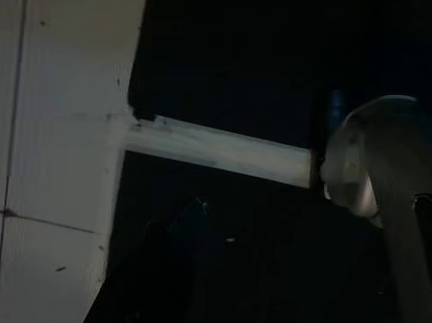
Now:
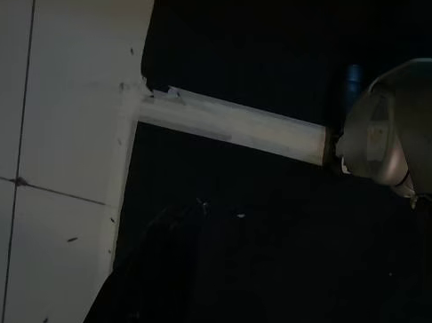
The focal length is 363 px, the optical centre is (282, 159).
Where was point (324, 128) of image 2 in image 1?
[309, 151]
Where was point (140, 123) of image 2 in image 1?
[127, 152]
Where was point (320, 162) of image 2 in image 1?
[306, 185]
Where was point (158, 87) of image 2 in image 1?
[145, 116]
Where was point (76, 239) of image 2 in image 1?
[64, 268]
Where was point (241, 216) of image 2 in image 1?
[230, 240]
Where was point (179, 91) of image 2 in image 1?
[165, 120]
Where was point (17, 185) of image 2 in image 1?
[5, 216]
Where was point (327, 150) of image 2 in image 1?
[313, 173]
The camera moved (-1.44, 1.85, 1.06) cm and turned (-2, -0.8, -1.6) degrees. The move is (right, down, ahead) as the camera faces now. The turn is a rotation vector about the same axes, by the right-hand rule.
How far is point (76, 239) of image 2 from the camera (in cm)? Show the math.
Match in image 1: (64, 268)
Lens distortion: small
Corrected for the turn = (64, 268) rotated by (2, 0.8, 1.6) degrees = (70, 248)
Shift in y = 248 - 239 = 9 px, too small to triangulate
Depth by eye: about 65.5 cm
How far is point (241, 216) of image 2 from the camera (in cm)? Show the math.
Match in image 1: (230, 240)
Lens distortion: small
Corrected for the turn = (230, 240) rotated by (2, 0.8, 1.6) degrees = (233, 225)
Shift in y = 225 - 216 = 9 px, too small to triangulate
Depth by eye: about 63.0 cm
